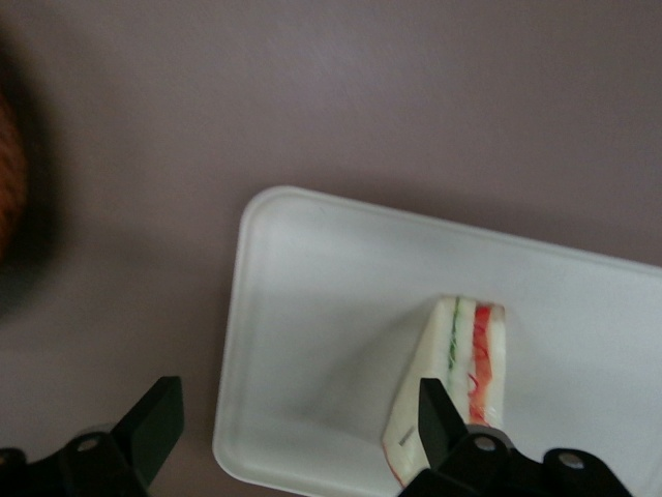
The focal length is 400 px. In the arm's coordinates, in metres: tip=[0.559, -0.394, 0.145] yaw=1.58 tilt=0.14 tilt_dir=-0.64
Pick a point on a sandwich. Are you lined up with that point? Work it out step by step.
Sandwich: at (464, 362)
Where the gripper would land: (332, 271)
Gap right in the picture ≈ 0.092 m
Gap up in the picture ≈ -0.051 m
Picture right, in the arm's axes = (cos(yaw), sin(yaw)) = (cos(1.58), sin(1.58)) = (-0.009, 1.000)
Picture up, in the arm's axes = (-sin(yaw), cos(yaw)) = (-1.000, -0.009)
Move = gap right × picture right + gap up × picture up = 0.092 × (-0.009, 1.000) + (-0.051) × (-1.000, -0.009) = (0.050, 0.092) m
Target = tip + move = (0.559, -0.394) + (0.050, 0.092) = (0.609, -0.302) m
Distance to move = √(0.050² + 0.092²) = 0.105 m
Lined up (within 0.02 m)? 0.105 ≥ 0.02, so no
